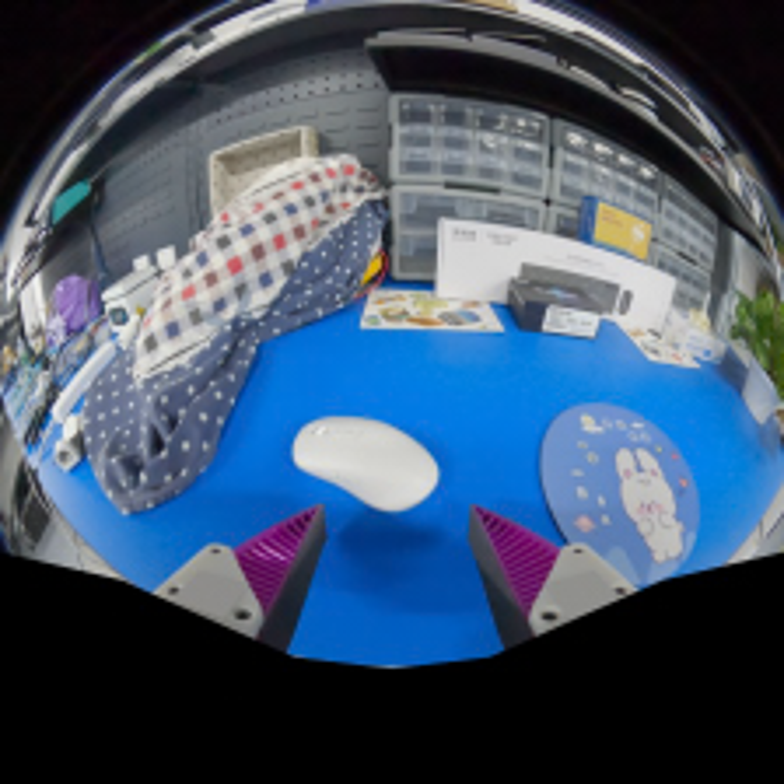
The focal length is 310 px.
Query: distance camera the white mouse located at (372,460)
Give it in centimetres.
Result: 22.4 cm
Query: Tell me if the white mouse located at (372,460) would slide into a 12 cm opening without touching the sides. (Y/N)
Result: Y
